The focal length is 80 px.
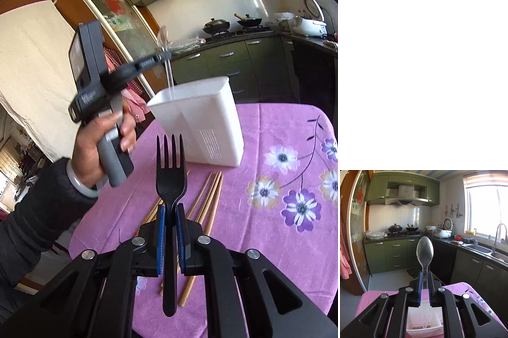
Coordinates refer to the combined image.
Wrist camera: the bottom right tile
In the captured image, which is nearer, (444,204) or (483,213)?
(483,213)

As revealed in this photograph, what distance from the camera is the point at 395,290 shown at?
1193 millimetres

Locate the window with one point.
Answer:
[496,212]

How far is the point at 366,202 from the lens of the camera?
104.8 centimetres

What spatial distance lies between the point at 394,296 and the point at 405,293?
0.052 ft

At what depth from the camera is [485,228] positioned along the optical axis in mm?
1060

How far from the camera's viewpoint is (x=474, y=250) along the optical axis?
30.89 inches

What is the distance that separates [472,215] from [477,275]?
1210 mm

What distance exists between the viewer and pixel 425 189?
4.772 feet

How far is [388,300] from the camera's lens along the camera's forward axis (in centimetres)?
6.2

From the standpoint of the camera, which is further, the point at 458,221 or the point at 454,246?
the point at 458,221

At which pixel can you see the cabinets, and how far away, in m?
(489, 273), 0.560 m

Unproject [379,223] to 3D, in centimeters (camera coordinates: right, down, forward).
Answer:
(-106.2, -74.1, 160.2)

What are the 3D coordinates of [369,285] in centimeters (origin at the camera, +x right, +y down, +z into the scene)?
(-101.1, 58.8, 112.9)

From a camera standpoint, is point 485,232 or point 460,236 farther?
point 460,236

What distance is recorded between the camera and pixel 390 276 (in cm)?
154.8

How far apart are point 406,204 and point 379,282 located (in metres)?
1.791

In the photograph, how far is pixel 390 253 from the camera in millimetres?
1468

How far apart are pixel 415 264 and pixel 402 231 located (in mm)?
889
